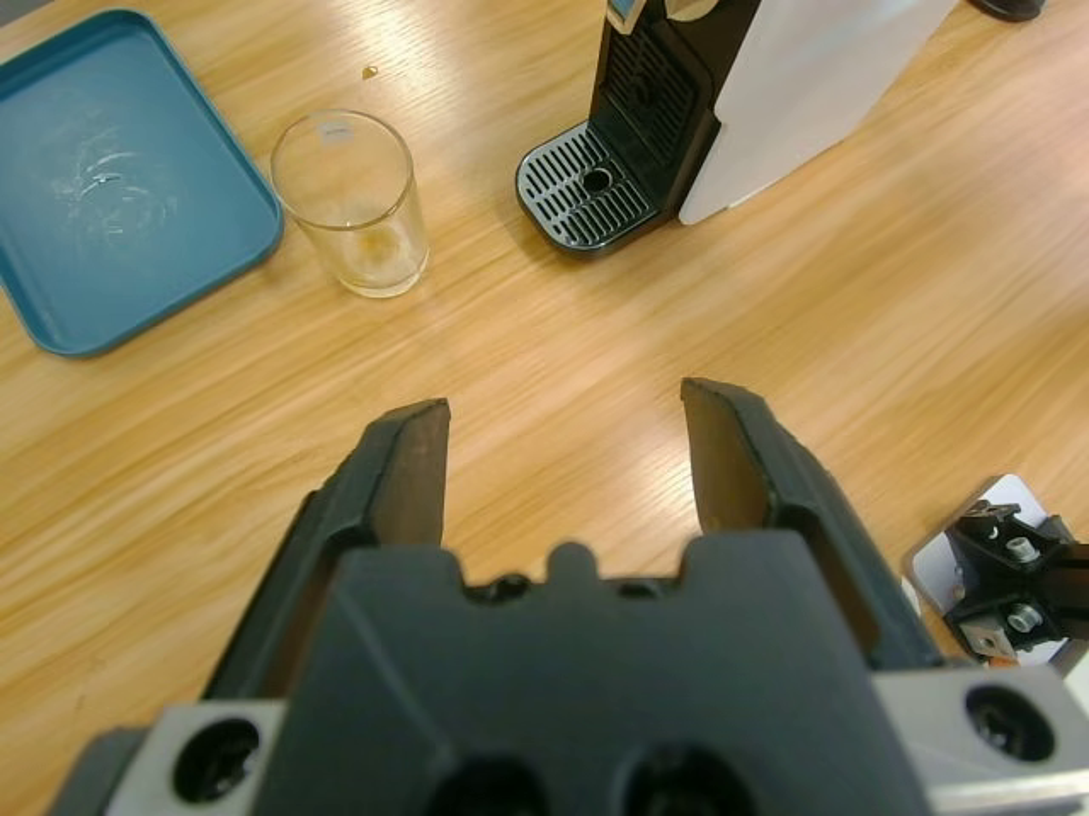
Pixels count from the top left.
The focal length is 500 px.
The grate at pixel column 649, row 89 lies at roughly 28 cm from the camera.
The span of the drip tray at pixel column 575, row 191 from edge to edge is 7 cm.
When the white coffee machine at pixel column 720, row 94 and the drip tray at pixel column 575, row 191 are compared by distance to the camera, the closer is the white coffee machine.
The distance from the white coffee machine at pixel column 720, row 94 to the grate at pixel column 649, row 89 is 5 cm.
